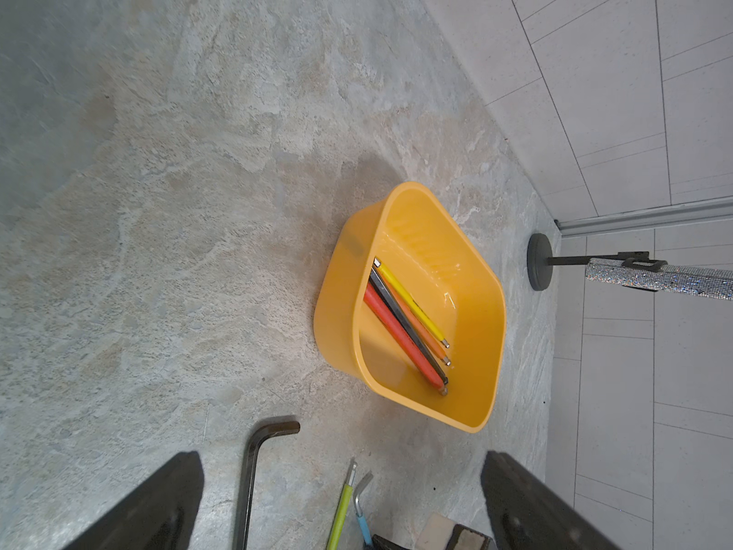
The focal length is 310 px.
Distance of point x=691, y=447 from the lens? Round it. 60cm
Estimate depth: point x=563, y=311. Round it. 78cm
Checking: how far is point x=262, y=57 from my camera right now? Round it. 23cm
What is the distance between the camera and point x=119, y=456? Round it. 15cm
Please determine how far apart point x=262, y=57 and point x=691, y=447 are. Round it. 89cm
